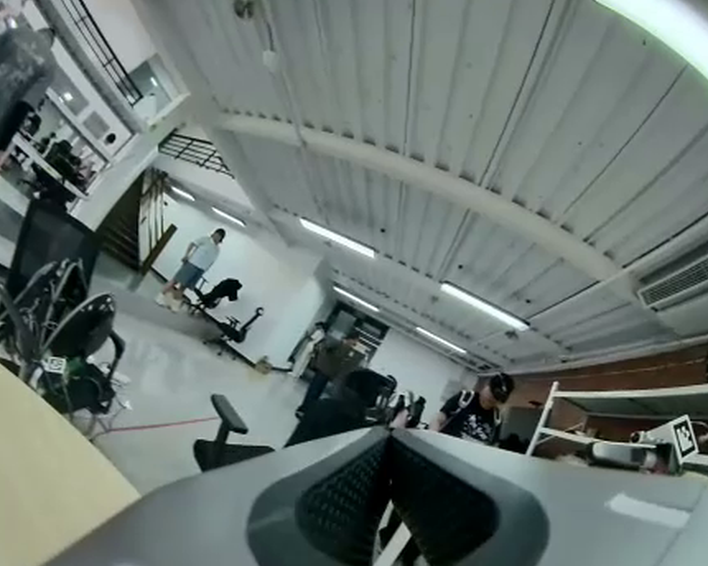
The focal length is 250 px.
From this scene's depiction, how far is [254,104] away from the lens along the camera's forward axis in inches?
97.80

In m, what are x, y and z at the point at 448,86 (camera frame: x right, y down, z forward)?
(0.581, -1.320, 1.349)

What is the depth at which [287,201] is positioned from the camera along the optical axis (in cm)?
426.3

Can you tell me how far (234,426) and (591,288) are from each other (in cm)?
274.5

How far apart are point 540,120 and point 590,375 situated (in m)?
3.072

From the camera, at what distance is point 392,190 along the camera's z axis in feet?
8.495

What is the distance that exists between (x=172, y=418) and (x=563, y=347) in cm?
501.2

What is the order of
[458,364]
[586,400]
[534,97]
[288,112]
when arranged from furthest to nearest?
1. [458,364]
2. [288,112]
3. [586,400]
4. [534,97]

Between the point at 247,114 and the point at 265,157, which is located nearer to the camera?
the point at 247,114

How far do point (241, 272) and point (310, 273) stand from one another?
1.470 meters

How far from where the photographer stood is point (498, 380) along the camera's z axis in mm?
1387

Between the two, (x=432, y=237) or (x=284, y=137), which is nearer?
(x=284, y=137)

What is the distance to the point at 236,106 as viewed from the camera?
2.647 m

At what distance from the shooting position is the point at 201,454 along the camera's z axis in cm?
86.1

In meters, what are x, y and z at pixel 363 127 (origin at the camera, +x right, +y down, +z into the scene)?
(0.054, -1.409, 2.077)

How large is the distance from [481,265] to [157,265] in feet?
20.790

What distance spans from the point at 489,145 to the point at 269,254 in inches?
180.69

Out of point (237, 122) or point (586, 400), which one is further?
point (237, 122)

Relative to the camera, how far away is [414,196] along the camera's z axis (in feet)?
8.164

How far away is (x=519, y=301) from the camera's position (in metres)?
2.893

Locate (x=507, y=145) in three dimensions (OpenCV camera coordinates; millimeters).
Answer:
(1047, -996, 1443)

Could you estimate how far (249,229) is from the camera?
5.348 metres

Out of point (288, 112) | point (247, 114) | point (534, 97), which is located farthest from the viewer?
point (247, 114)
